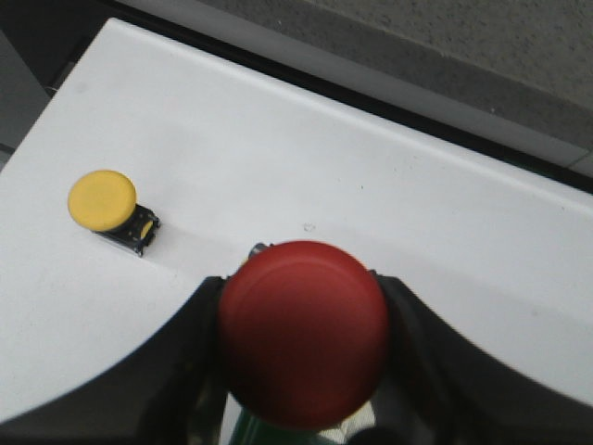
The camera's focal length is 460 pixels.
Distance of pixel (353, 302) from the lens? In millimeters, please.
about 93 mm
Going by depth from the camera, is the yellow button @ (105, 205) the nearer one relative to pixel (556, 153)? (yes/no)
yes
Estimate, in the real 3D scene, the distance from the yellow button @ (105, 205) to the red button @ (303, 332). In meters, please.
about 0.215 m
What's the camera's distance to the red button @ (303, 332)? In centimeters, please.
about 8.9 cm
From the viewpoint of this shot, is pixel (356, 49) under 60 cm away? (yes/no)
yes
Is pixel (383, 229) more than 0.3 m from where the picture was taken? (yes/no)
yes
